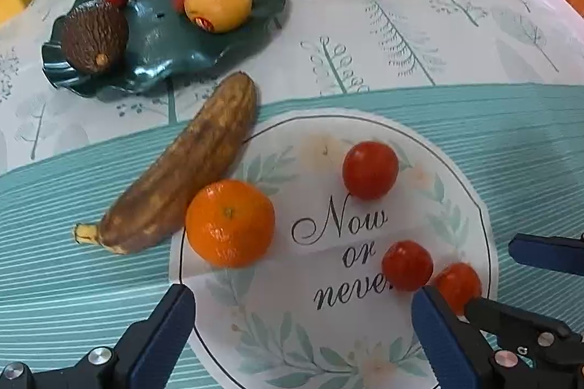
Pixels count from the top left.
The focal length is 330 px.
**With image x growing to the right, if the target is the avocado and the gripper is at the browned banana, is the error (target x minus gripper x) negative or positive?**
negative

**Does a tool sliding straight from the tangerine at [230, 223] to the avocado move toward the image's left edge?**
yes

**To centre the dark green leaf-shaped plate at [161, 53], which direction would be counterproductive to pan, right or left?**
right

